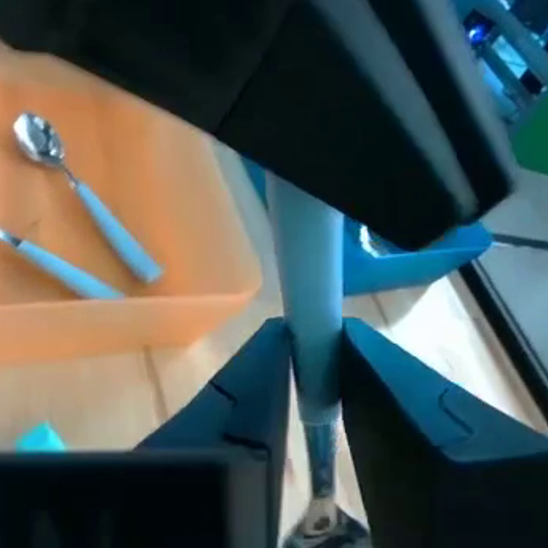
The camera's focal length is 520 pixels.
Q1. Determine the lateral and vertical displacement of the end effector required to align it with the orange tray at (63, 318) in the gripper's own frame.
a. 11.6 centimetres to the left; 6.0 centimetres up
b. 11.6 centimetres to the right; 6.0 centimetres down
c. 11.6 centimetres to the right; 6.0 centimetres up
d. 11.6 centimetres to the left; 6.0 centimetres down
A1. d

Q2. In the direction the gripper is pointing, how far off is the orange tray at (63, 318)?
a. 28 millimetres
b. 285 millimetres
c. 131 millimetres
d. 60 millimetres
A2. c

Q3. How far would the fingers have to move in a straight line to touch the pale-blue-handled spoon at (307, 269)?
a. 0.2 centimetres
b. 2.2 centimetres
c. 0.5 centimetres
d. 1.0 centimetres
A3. b

